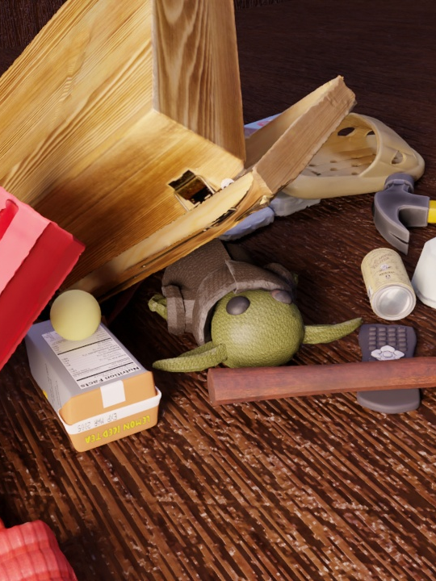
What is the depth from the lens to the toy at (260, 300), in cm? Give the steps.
Opposite edges: (171, 331), (359, 318)
Physical span parallel to the image plane ~ 16.1 cm
Span in pixels = sqrt((359 - 171)**2 + (331 - 318)**2) = 188 px
Focal length ~ 740 px
Depth = focal length * physical span / span in pixels = 740 * 16.1 / 188 = 63.4 cm
